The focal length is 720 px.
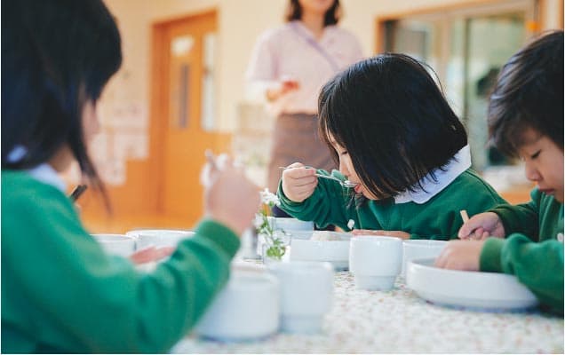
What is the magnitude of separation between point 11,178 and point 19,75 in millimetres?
109

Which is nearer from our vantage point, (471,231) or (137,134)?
(471,231)

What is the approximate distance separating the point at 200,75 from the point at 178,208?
1.43 meters

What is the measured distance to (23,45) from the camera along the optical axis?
75 centimetres

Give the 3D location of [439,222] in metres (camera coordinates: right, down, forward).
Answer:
(0.31, 0.09, 1.43)

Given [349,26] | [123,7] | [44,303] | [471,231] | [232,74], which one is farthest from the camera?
[123,7]

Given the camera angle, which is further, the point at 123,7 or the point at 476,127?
the point at 123,7

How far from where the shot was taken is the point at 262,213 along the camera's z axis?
1.25m

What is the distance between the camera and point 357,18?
17.0ft

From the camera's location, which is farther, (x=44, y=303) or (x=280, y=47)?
(x=280, y=47)

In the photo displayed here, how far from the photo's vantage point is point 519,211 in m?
1.31

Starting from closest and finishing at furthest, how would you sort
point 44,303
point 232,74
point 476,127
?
point 44,303 → point 476,127 → point 232,74

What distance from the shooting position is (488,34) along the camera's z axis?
14.4 ft

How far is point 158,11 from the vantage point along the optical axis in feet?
25.0

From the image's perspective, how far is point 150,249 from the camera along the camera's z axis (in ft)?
3.29

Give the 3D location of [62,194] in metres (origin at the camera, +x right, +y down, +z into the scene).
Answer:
(-0.23, 0.02, 0.74)

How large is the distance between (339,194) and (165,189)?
633 centimetres

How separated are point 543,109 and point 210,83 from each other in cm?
619

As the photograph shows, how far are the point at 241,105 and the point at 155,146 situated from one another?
2063 millimetres

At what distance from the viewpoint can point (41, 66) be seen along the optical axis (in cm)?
75

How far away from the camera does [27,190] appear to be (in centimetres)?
71

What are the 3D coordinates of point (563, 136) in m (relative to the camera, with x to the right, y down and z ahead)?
(0.38, -0.06, 0.97)
